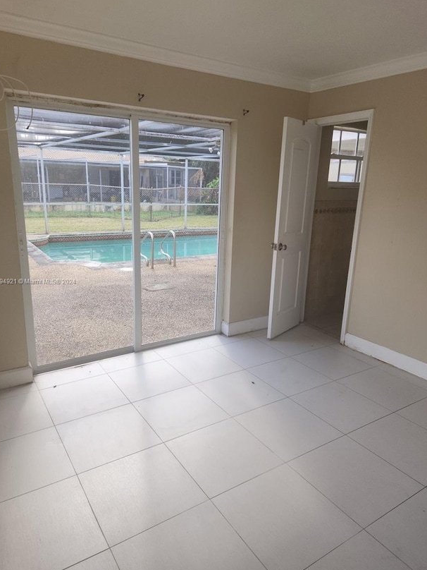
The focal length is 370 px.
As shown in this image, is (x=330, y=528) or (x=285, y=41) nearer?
(x=330, y=528)

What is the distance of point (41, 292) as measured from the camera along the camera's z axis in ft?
14.7

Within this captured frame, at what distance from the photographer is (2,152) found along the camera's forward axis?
227 centimetres

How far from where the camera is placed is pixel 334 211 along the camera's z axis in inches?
159

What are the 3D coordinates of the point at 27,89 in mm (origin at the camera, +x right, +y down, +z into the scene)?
(-1162, -1215, 2259)

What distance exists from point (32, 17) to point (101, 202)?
140 cm

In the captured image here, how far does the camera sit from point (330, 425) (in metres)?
2.33

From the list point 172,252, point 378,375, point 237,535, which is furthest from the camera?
point 172,252

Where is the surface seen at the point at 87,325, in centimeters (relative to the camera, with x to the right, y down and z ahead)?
(-133, 43, 385)

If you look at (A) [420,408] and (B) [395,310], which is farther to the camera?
(B) [395,310]

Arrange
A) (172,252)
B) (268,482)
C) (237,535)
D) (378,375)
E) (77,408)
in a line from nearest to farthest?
(237,535)
(268,482)
(77,408)
(378,375)
(172,252)

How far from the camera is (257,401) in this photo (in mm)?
2562

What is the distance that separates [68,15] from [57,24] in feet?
0.52

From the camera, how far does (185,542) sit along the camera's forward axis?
154cm

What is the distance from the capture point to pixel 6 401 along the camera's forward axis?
2450mm

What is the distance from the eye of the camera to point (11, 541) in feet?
4.98

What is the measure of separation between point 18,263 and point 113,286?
251 centimetres

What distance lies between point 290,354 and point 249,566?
199 cm

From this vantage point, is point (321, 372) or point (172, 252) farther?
point (172, 252)

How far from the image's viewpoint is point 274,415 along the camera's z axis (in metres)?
2.41

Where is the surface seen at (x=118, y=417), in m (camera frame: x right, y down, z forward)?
(-0.61, 0.84, 2.32)

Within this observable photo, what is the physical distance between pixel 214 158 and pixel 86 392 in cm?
229

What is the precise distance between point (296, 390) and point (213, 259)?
367cm
